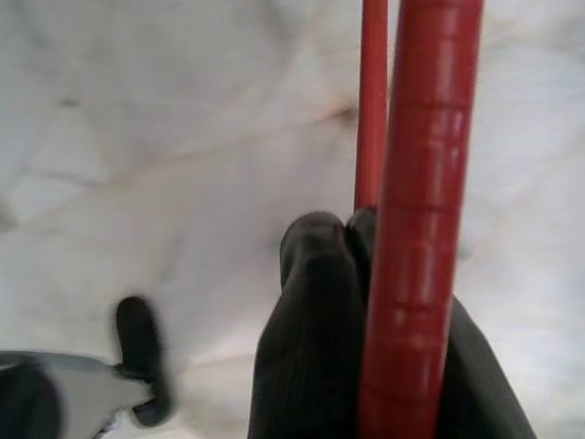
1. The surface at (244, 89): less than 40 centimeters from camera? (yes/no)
No
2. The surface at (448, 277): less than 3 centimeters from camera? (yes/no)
No
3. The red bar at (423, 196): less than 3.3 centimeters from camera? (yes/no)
No
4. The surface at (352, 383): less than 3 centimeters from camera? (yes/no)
No
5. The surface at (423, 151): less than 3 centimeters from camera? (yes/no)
No
